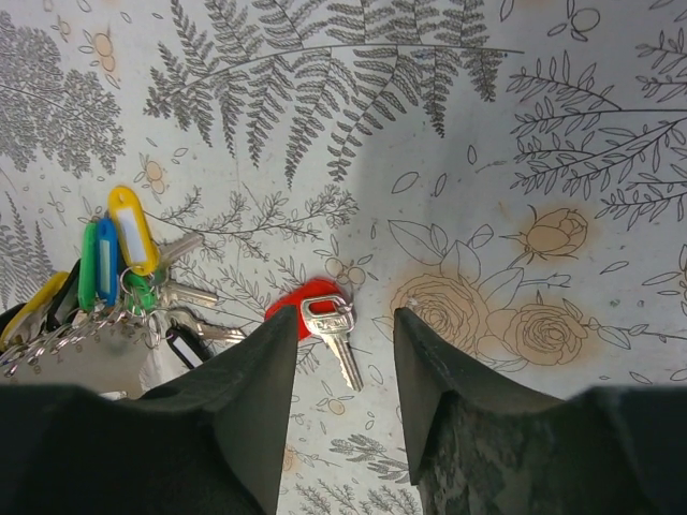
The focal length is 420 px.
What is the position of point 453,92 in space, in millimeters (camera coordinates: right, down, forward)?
(36, -57, 140)

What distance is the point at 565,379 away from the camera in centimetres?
16.0

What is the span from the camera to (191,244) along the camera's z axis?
213 mm

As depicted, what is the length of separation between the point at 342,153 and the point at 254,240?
62 millimetres

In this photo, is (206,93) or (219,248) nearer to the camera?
(206,93)

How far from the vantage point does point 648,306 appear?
0.14 m

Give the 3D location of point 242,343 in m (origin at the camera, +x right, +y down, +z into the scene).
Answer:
(-0.026, 0.020, 0.104)

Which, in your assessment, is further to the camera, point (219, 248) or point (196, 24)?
point (219, 248)

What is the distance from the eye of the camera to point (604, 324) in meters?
0.15

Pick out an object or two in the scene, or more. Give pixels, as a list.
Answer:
- red tag (287, 306)

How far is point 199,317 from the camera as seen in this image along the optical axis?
231mm

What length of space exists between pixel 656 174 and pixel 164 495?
5.83 inches

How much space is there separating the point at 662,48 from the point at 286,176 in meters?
0.13

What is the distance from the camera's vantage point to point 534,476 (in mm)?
43

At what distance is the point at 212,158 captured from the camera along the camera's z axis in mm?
190

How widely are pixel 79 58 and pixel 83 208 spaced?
81 millimetres

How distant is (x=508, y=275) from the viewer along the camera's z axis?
0.15 m

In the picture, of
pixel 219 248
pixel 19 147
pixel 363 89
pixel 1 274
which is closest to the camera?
pixel 363 89
